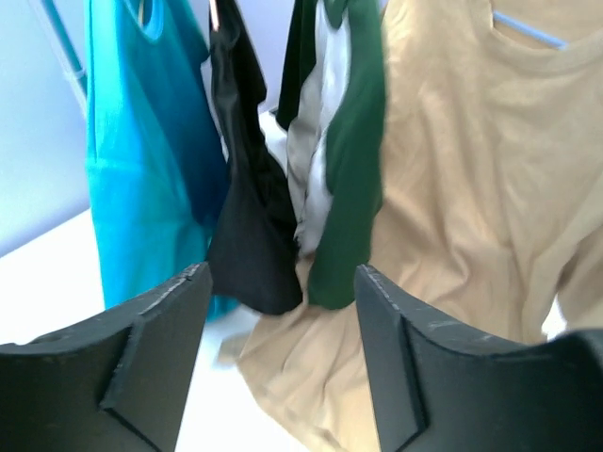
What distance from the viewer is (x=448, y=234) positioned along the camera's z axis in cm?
45.7

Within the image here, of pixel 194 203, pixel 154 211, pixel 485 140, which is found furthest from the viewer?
pixel 485 140

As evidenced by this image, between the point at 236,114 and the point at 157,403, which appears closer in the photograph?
the point at 157,403

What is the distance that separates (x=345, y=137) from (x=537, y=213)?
0.243 meters

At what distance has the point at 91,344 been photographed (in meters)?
0.070

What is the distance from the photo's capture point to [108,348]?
7.3 cm

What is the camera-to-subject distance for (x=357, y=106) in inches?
11.01

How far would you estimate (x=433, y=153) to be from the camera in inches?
18.01

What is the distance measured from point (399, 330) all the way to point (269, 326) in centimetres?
45.2

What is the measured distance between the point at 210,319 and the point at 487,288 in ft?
1.202

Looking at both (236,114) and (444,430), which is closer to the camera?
(444,430)

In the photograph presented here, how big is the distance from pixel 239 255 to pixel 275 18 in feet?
2.034

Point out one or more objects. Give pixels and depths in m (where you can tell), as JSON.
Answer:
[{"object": "hanger", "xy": [528, 31]}, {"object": "t-shirt", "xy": [471, 188], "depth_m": 0.434}]

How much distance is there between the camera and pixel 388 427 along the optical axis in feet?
0.321

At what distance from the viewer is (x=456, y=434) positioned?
63 mm

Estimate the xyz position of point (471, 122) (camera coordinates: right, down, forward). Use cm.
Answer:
(20.0, -12.0, 41.4)

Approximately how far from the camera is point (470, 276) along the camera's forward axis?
1.479ft

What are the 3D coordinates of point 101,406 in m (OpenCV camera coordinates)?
(-0.037, 0.034, 0.070)
